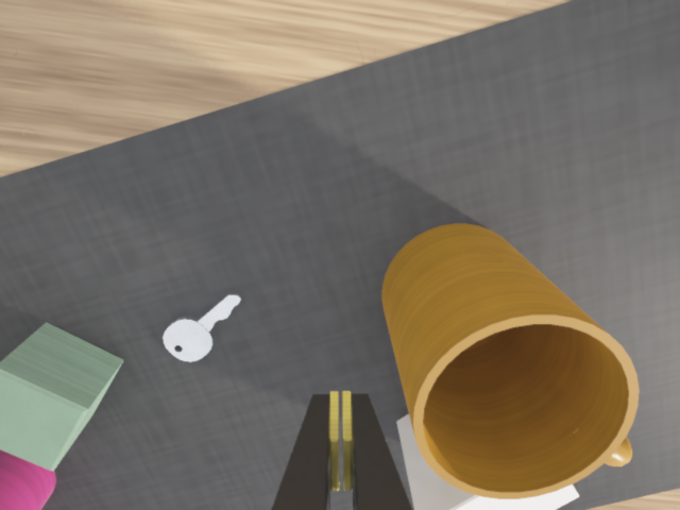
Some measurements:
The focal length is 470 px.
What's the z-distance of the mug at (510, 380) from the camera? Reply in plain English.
Close to 8.0 inches.
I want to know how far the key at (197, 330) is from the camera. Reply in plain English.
9.0 inches, roughly.
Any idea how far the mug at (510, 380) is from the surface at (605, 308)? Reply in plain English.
Roughly 2.8 inches.
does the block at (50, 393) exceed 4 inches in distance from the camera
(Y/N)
Y
